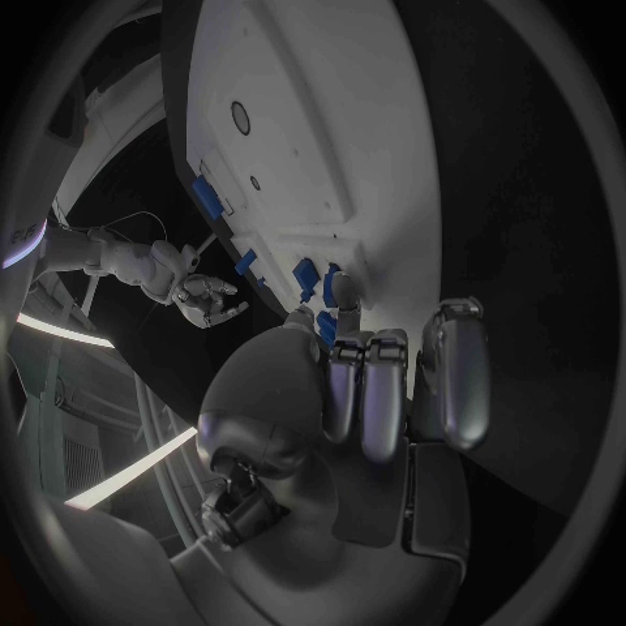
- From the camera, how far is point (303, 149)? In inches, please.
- 3.3 in or so.
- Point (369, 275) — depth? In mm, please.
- Its depth is about 131 mm.
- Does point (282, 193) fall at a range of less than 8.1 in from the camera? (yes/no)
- yes
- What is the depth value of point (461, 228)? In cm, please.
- 6.2 cm or so.
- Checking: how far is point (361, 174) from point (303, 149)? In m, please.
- I get 0.035 m.
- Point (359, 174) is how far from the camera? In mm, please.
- I'd say 80 mm.
